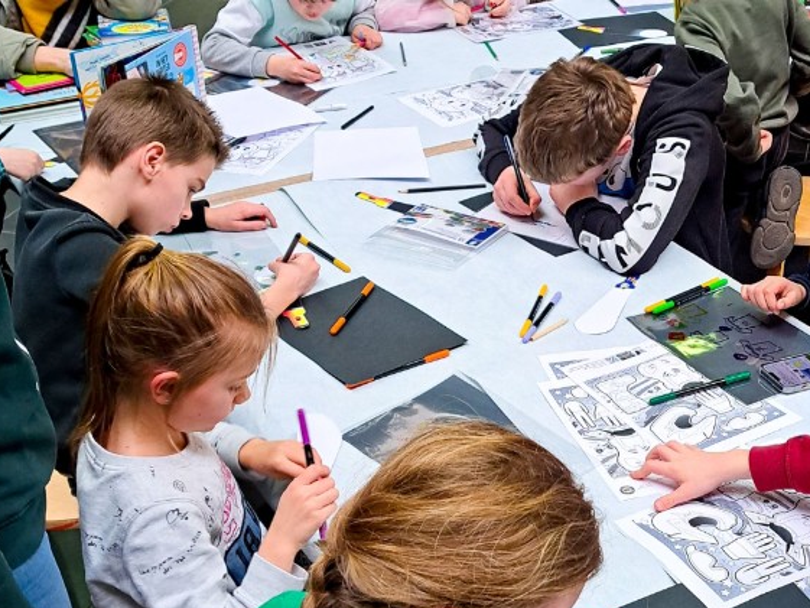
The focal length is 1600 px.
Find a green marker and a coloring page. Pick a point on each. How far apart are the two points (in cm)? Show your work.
Green marker: pixel (700, 387), depth ≈ 190.3 cm
Coloring page: pixel (683, 410), depth ≈ 187.1 cm
Gap in the image plane ≈ 3.6 cm
Depth gap = 190.3 - 187.1 = 3.2 cm
Distance = √(gap in the image plane² + depth gap²) = √(3.6² + 3.2²) = 4.8 cm
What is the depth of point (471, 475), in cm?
132.8
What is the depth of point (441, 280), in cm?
214.9
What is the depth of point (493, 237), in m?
2.250
